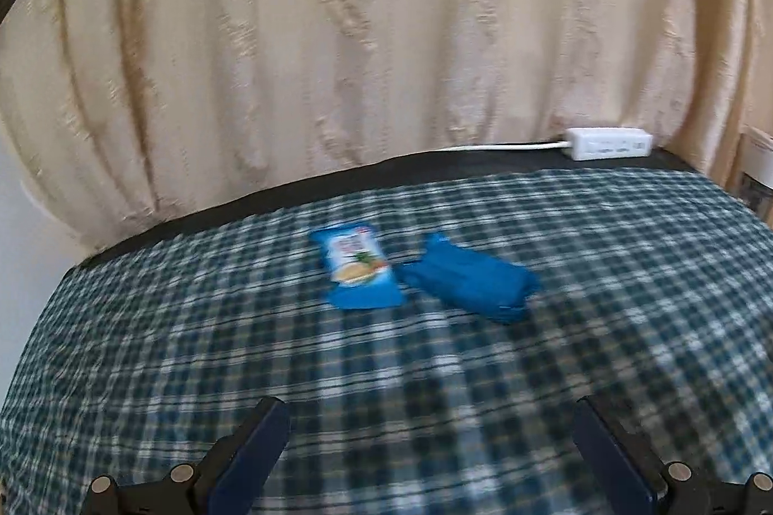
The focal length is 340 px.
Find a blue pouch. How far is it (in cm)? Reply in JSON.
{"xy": [472, 280], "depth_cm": 24.2}
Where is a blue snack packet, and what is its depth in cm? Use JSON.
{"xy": [360, 270], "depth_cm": 25.7}
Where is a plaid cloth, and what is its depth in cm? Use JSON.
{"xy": [431, 494], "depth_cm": 15.8}
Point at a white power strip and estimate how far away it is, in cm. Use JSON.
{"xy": [590, 144], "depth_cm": 44.5}
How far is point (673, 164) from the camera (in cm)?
47.1
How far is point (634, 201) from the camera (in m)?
0.369
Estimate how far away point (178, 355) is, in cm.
22.8
